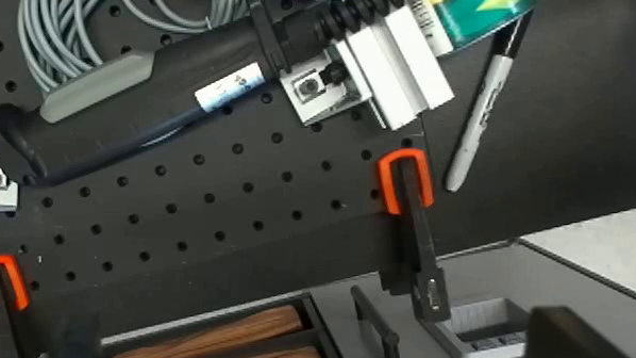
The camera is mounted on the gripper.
The depth at the point at (430, 206) is 532 mm.
Measured from the camera, the farther of the point at (632, 241) and the point at (220, 275) is the point at (632, 241).
Measured in 3D, the distance from the point at (430, 206) to the point at (502, 181) is 48 mm.
Judging by eye, the point at (502, 181) is 537 mm from the camera.
From the lens, the point at (48, 192) is about 497 mm away.
The point at (120, 88) sits 466 mm from the camera.
Measured from the camera, the point at (333, 44) is 478 mm away.
The actual distance between the point at (48, 192) and the point at (333, 44) is close to 205 mm.
